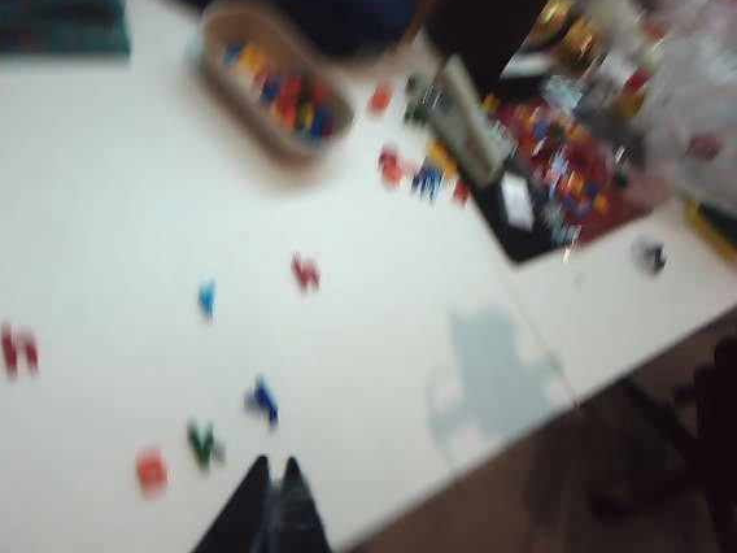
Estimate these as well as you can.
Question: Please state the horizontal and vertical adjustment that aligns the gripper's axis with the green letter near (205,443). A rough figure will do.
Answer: left 9 cm and down 27 cm

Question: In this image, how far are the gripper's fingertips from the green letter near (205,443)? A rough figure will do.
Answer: 39 cm

